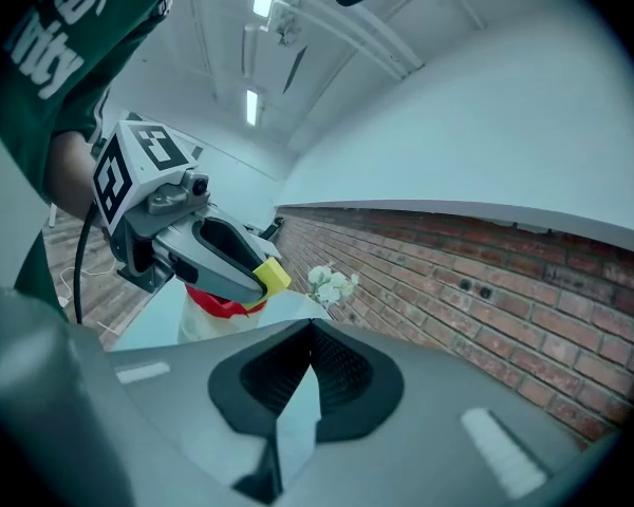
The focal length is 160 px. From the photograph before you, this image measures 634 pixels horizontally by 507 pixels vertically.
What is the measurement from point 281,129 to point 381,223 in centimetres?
362.5

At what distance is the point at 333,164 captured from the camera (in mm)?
1474

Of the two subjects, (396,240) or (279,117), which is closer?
(396,240)

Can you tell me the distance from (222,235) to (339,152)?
1.673m

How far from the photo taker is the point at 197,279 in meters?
0.117

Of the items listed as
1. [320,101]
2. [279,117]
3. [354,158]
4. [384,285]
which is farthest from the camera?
[279,117]

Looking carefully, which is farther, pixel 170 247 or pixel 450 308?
pixel 450 308

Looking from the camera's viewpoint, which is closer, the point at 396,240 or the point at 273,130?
the point at 396,240

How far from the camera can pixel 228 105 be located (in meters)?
2.597

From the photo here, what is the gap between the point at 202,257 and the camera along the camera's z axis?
0.379 ft

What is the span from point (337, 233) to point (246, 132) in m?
4.065

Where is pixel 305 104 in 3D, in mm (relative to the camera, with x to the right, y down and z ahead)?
(-180, -2524, 2067)

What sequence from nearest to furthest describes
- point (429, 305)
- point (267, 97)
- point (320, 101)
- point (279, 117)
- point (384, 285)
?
point (429, 305)
point (384, 285)
point (320, 101)
point (267, 97)
point (279, 117)

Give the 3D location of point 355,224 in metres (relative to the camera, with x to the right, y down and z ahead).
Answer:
(0.266, -0.199, 1.072)

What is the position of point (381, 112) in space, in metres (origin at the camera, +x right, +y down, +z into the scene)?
(0.554, -1.171, 1.005)

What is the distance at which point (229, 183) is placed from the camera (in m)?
3.488

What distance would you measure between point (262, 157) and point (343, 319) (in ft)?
13.835

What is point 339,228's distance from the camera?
1.223 m

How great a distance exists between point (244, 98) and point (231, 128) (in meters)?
1.030

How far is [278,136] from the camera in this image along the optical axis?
337.8 centimetres

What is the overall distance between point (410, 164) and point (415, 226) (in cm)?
29.6

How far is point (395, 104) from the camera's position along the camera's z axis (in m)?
0.868

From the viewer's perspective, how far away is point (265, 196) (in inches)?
150.47
